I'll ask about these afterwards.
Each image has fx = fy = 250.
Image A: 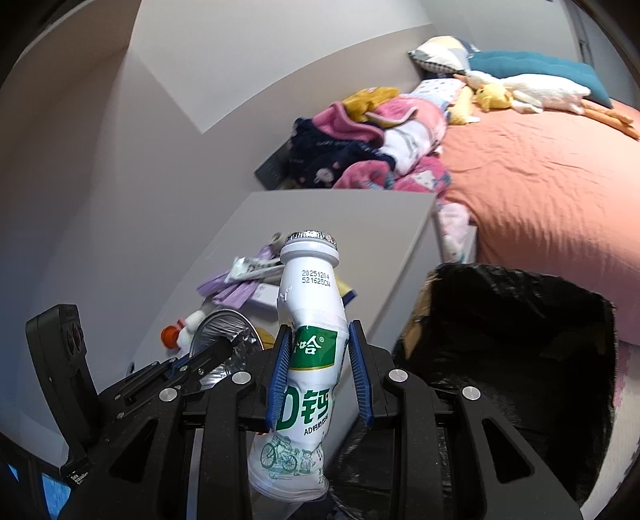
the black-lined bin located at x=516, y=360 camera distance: 330 millimeters
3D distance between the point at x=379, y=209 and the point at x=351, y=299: 148 millimeters
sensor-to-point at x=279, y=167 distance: 671 millimeters
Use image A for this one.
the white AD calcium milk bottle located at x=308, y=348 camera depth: 98 millimeters
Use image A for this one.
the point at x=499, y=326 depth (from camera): 334 millimeters
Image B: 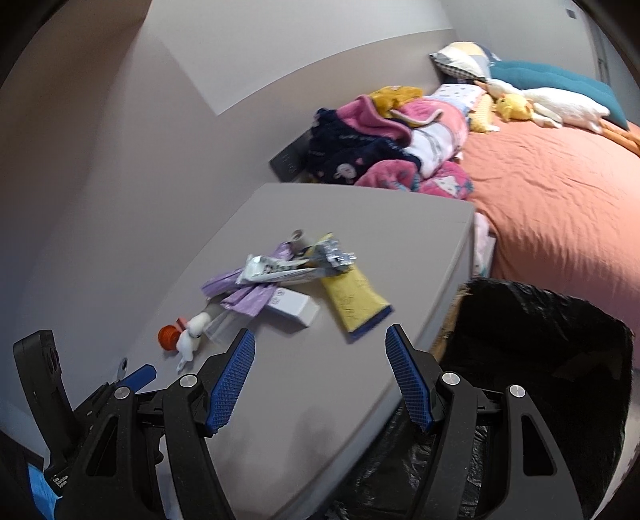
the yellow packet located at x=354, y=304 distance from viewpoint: 245 millimeters
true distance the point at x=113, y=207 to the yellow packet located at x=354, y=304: 494 millimeters
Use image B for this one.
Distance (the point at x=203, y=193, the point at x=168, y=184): 89 millimeters
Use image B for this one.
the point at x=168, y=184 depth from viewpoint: 429 millimeters
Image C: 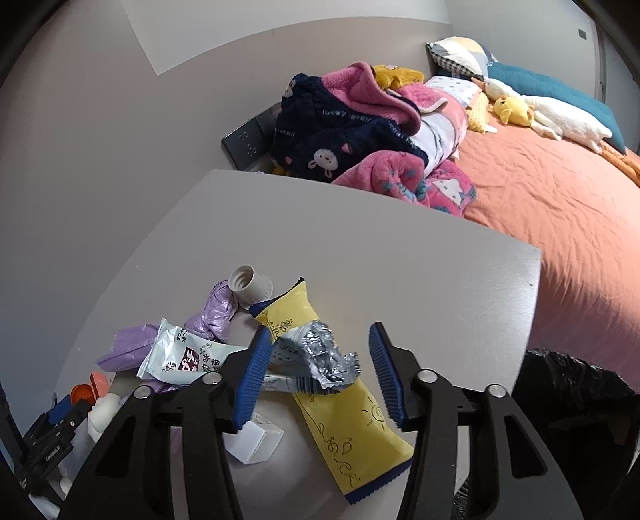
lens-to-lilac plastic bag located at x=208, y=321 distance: 171 millimeters
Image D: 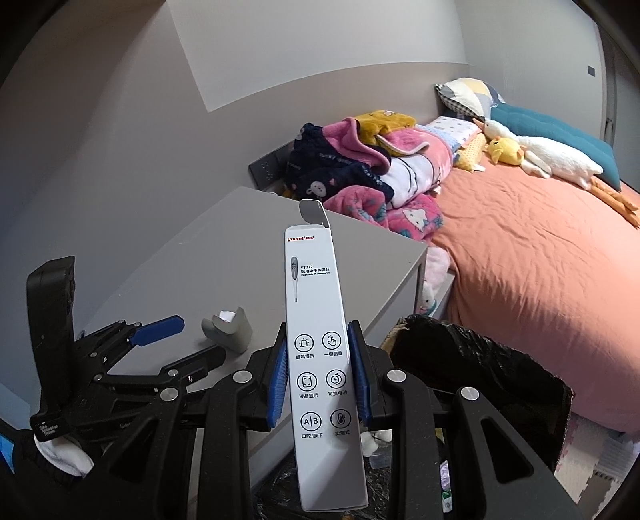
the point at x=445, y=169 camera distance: 774 millimeters
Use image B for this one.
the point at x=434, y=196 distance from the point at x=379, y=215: 84 millimeters
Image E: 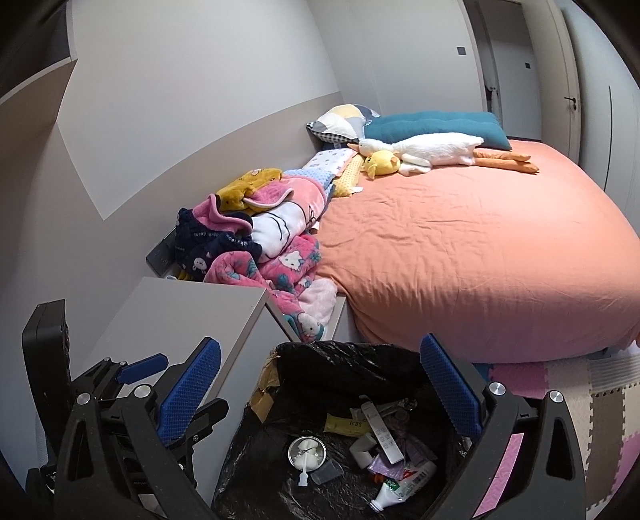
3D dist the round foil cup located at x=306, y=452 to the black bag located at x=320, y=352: 238 millimeters
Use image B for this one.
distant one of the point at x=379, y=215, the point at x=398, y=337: The point at x=379, y=215
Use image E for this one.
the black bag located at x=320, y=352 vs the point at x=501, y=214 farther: The point at x=501, y=214
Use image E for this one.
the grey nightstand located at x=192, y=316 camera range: 407 millimeters
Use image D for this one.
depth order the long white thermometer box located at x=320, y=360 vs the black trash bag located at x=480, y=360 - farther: The black trash bag
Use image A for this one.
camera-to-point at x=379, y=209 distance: 343 millimeters
